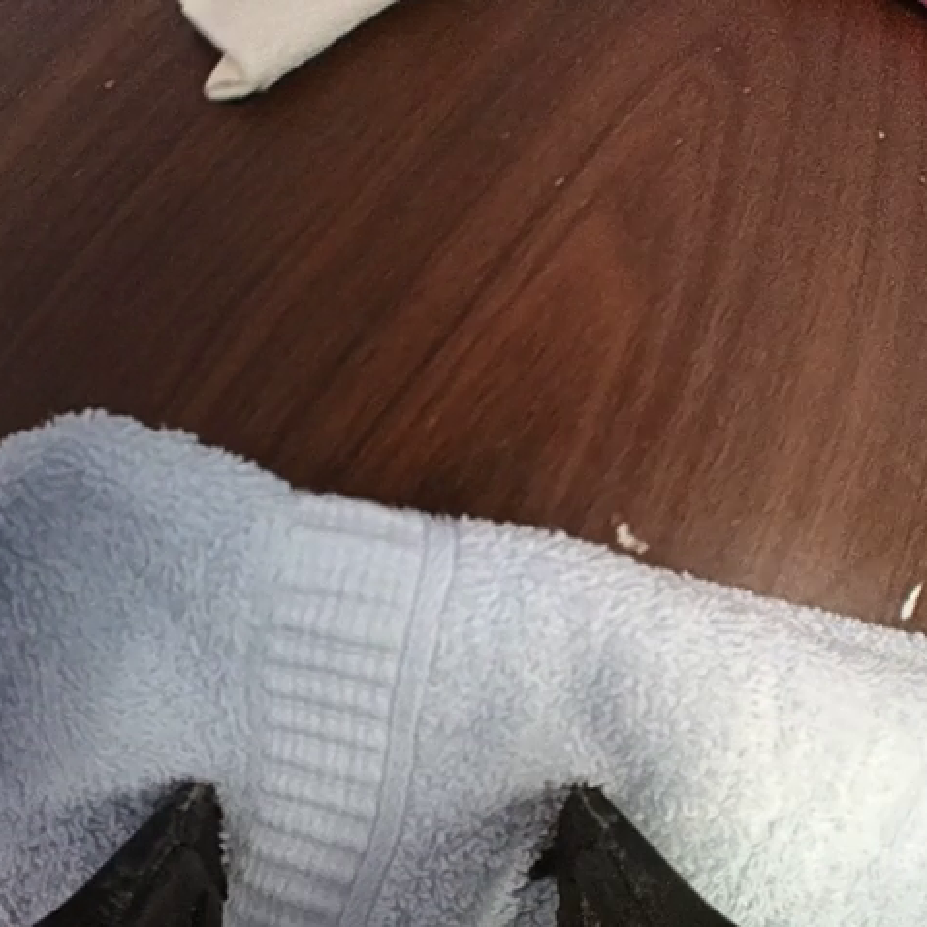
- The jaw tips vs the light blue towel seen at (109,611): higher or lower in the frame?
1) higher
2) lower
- 2)
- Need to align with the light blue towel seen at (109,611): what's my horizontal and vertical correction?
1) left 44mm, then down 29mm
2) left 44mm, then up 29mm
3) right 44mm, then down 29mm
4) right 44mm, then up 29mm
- 2)
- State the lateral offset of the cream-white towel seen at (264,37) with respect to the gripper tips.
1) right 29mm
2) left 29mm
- 2)
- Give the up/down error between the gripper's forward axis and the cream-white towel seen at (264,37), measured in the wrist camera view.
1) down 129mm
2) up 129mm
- 2)
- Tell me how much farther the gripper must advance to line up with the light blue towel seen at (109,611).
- 15mm
